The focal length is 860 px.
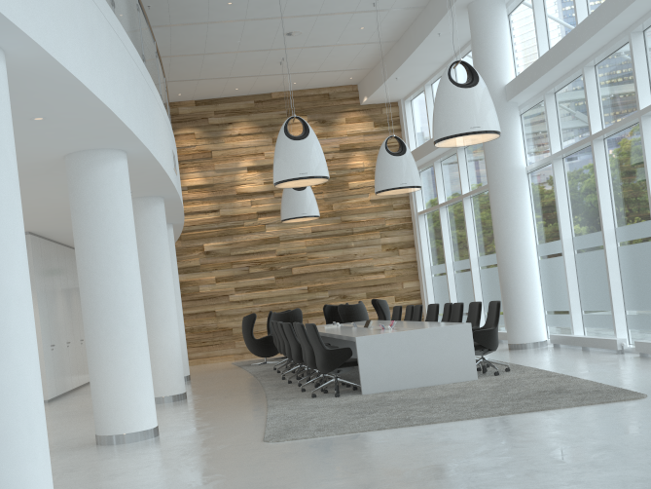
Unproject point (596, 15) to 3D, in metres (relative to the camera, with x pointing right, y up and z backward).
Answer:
(3.52, 2.96, -11.45)

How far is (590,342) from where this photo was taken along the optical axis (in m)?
13.2

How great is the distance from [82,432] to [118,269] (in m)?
2.44

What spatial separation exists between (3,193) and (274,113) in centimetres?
1723

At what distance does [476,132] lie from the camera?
10.9 m

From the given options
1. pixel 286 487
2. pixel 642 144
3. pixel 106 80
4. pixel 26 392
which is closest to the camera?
pixel 26 392

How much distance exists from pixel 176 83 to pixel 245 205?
3547 mm

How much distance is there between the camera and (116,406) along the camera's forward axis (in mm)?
8886

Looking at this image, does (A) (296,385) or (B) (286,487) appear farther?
(A) (296,385)

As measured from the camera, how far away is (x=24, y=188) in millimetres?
10938

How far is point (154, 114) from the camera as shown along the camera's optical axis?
10396mm

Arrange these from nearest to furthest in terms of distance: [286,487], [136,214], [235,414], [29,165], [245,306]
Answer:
[286,487], [29,165], [235,414], [136,214], [245,306]

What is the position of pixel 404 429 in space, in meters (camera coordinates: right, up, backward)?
(0.71, -1.67, -7.76)

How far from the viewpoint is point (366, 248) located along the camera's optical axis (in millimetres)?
22319

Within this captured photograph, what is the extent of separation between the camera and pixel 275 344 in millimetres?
17927

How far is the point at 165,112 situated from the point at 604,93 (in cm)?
632

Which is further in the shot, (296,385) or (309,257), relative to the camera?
(309,257)

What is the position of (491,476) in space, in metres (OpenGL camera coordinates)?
(1.06, -1.48, -5.45)

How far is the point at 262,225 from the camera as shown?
22.1 m

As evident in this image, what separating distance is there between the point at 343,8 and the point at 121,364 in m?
9.90

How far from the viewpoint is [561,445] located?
20.3 feet

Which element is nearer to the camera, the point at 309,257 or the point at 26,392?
the point at 26,392

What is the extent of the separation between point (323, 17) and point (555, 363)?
27.9 feet
